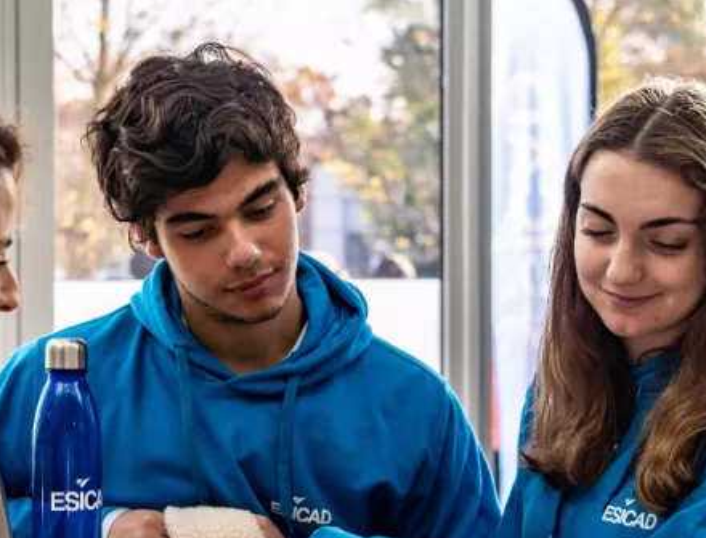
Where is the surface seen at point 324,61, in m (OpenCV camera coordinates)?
(-0.07, -0.53, 3.45)

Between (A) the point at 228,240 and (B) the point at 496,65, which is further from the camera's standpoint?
(B) the point at 496,65

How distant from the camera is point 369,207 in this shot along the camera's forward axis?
358cm

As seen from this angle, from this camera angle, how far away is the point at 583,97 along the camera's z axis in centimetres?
369

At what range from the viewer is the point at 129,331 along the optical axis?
224cm

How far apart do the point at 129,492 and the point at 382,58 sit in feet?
5.69

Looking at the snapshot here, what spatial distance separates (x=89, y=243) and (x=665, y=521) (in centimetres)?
162

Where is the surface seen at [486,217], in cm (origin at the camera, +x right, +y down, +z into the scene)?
(33, -13, 332)

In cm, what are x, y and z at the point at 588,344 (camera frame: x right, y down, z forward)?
(34, 11, 197)

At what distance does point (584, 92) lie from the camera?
3690mm

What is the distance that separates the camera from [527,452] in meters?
1.99

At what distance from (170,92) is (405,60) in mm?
1458

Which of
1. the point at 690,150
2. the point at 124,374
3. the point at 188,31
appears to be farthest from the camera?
the point at 188,31

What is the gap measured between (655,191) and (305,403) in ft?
2.16

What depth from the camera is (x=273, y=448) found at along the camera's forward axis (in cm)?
211

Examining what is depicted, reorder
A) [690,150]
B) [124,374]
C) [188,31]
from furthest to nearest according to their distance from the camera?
[188,31], [124,374], [690,150]

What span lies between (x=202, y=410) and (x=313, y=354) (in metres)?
0.20

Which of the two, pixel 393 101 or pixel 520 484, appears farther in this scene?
pixel 393 101

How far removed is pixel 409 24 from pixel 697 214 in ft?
5.83

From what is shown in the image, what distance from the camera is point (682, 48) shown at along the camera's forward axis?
6268 mm

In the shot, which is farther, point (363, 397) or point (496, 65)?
point (496, 65)

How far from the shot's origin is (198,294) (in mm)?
2096

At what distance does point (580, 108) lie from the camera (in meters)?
3.69
